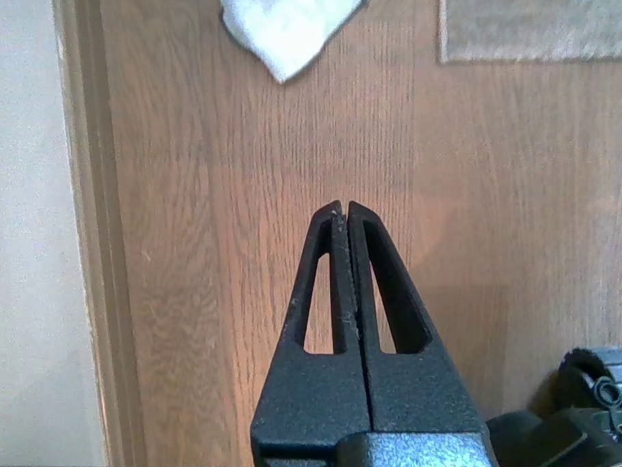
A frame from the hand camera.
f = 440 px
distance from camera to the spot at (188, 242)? 22.4 inches or so.
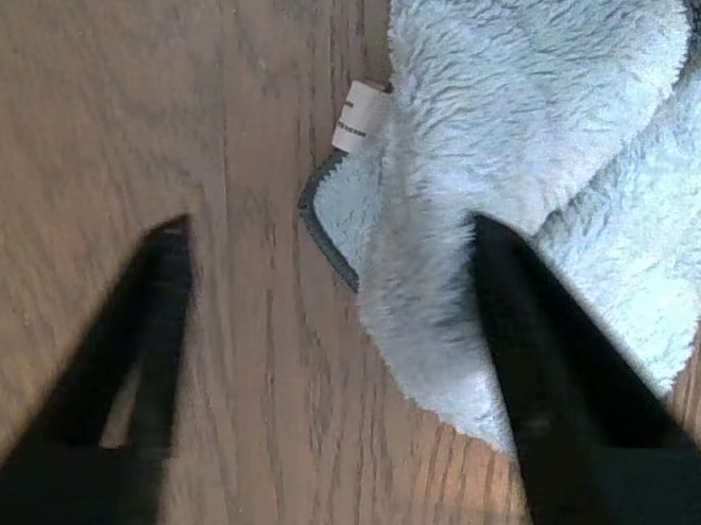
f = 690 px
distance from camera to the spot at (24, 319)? 9.2 inches or so.
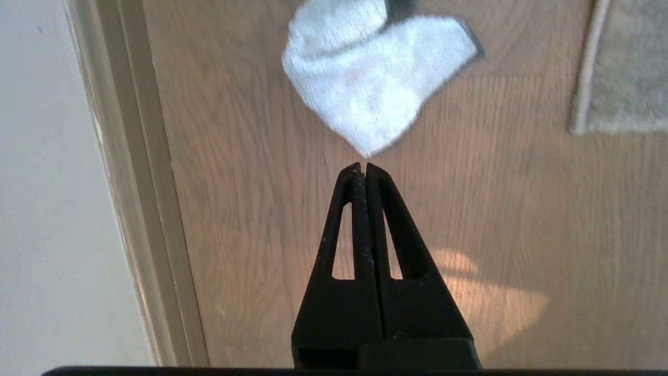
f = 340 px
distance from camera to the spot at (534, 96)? 11.9 inches or so.
